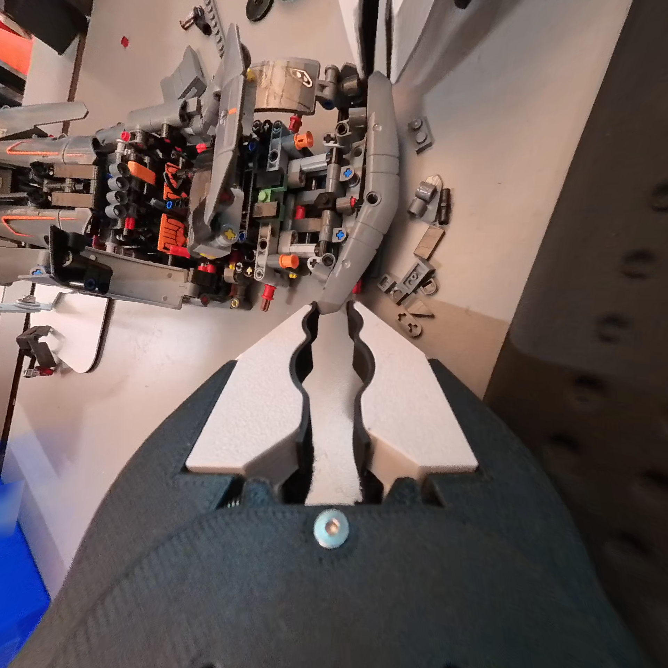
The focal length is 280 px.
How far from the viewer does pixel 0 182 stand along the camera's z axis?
0.548ft

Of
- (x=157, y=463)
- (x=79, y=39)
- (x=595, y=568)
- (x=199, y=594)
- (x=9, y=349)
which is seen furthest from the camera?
(x=9, y=349)

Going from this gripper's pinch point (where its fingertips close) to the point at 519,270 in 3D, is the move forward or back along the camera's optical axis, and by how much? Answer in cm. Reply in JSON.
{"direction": "back", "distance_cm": 2.9}

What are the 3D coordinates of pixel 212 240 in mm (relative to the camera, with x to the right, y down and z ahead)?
(-58, -45, 135)

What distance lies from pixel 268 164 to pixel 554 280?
0.147 metres

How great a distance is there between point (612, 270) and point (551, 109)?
3.12 inches

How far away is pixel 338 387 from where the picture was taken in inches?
6.29

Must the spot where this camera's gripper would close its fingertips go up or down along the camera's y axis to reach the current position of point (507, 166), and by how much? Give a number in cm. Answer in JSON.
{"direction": "up", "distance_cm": 6.0}

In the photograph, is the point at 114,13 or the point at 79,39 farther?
the point at 79,39

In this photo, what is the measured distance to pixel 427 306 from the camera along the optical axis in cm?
14.0

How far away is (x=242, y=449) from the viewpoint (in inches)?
2.62

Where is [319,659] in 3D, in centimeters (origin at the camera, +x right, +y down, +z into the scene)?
(-0.2, 4.3, 3.7)

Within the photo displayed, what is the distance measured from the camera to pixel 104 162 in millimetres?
173

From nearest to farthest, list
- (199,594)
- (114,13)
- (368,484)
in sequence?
(199,594)
(368,484)
(114,13)

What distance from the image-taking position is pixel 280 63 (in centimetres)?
13.2

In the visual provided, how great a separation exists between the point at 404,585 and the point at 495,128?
0.562 feet

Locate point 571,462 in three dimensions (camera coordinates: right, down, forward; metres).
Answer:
(0.081, 0.044, 0.096)

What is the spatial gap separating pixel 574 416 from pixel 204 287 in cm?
18.3

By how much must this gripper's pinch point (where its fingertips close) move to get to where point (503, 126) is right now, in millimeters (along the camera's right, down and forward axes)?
(77, -79, -24)

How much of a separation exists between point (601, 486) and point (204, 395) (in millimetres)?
129

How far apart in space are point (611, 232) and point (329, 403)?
13.9 centimetres

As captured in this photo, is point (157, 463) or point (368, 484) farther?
point (368, 484)

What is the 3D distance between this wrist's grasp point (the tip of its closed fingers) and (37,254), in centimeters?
19.0

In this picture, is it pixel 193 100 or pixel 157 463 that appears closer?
pixel 157 463

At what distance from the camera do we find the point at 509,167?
12.6 cm

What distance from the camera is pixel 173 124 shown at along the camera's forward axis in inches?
6.55

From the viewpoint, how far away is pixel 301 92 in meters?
0.132
